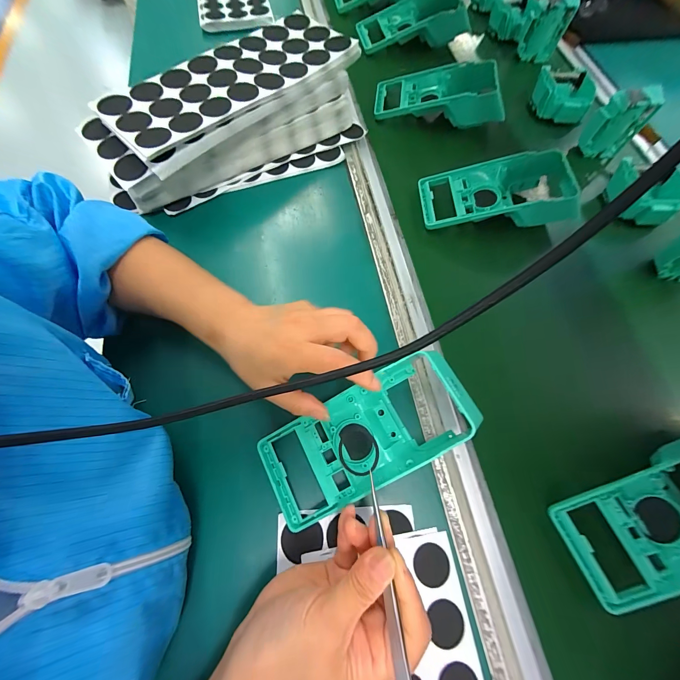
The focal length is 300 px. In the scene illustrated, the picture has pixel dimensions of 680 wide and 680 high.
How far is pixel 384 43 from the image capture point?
1.670 feet

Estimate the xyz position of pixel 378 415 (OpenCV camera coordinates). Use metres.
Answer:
(0.036, 0.071, 0.279)

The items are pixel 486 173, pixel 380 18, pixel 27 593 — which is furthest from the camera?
pixel 380 18

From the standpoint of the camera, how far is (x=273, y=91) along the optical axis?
1.114 feet

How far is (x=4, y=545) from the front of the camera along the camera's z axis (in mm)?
146

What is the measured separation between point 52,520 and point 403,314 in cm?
31.1

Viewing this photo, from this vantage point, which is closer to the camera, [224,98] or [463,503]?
[463,503]

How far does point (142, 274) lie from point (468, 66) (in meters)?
0.530

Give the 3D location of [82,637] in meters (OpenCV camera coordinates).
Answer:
(-0.128, 0.148, 0.148)

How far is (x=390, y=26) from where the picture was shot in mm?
520

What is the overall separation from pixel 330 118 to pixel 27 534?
49.4 cm

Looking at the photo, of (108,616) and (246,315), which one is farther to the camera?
(246,315)

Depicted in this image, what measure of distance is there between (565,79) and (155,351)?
2.308ft

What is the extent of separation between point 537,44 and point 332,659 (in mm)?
829

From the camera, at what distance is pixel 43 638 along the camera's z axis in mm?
139

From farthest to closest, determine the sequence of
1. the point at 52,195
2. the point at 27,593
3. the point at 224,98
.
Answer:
1. the point at 224,98
2. the point at 52,195
3. the point at 27,593

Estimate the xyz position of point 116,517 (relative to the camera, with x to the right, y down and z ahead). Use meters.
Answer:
(-0.137, 0.109, 0.183)

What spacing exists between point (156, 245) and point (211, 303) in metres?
0.084

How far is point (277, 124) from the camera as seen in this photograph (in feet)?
1.214

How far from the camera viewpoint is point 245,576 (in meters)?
0.250

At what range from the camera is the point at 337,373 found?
0.157m

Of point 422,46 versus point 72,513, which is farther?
point 422,46

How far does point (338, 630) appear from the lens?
0.553ft
